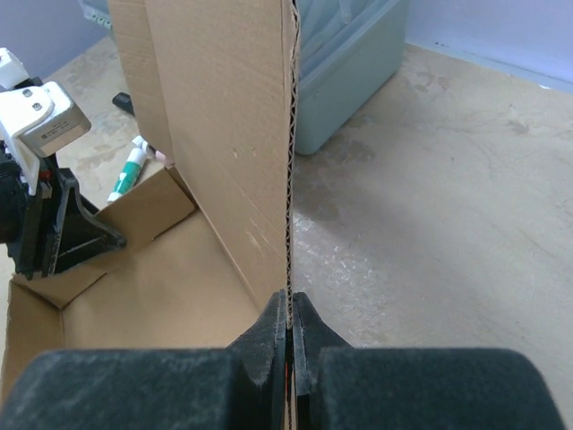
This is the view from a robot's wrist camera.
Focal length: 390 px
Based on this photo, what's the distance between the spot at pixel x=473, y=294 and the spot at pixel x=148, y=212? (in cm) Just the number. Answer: 31.4
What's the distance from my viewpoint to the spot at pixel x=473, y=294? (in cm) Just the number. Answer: 31.8
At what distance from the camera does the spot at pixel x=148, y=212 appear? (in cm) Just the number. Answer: 39.9
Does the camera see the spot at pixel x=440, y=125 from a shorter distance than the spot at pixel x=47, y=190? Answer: No
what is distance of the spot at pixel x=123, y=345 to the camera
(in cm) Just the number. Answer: 35.8
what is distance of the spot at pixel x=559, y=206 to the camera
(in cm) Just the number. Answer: 34.1
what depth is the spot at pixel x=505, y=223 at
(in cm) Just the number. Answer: 34.4
